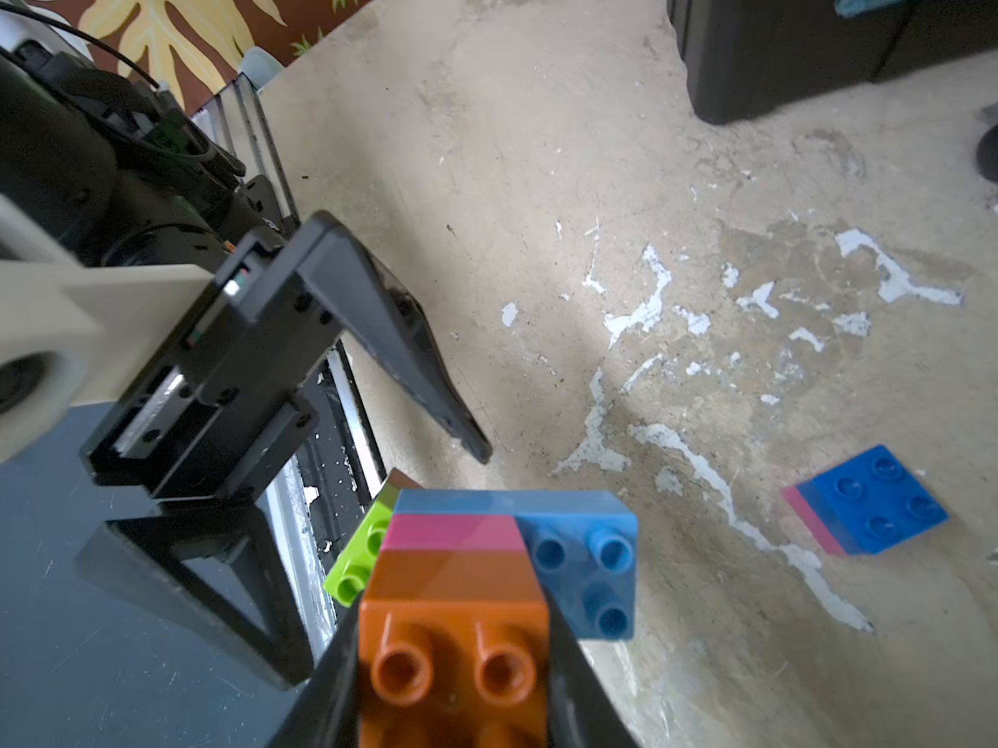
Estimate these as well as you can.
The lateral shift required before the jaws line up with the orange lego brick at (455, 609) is 1 millimetre to the right.
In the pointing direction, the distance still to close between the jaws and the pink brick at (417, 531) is 9 millimetres.
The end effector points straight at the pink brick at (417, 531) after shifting 7 millimetres to the left and 14 millimetres up.
